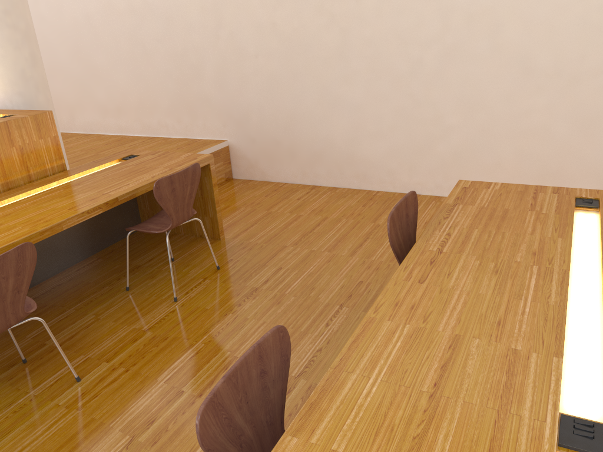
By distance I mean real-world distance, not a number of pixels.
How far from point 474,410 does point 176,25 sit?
4436 mm

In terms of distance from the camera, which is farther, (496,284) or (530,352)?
(496,284)

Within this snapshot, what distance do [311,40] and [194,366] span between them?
285 centimetres

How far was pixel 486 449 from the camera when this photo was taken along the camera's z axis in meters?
1.04

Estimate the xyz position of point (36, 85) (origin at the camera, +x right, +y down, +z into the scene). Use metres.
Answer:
(-1.82, -0.96, 3.58)

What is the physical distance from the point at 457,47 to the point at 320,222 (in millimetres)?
1576

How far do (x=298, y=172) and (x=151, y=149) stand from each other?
1375 millimetres

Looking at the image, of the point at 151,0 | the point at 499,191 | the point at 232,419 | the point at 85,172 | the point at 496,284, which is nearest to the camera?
the point at 232,419

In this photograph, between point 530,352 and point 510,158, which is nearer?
point 530,352

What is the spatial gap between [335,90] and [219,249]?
1674 mm

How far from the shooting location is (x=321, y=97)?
431 centimetres

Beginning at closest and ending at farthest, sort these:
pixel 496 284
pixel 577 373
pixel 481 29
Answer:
pixel 577 373, pixel 496 284, pixel 481 29

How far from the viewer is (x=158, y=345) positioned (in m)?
2.52

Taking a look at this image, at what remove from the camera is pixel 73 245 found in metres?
3.42

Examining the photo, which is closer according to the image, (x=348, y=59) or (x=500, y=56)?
(x=500, y=56)

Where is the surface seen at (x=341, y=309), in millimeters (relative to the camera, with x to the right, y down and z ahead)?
(206, 431, 2700)

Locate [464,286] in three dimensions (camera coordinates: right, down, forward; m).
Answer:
(0.51, 0.19, 1.64)

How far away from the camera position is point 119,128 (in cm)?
548

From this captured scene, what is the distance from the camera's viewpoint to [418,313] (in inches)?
59.6

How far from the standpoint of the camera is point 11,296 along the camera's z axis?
1.99 metres

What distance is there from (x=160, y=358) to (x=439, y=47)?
2843mm

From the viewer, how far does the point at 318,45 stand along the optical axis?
164 inches

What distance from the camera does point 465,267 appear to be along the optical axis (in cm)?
175
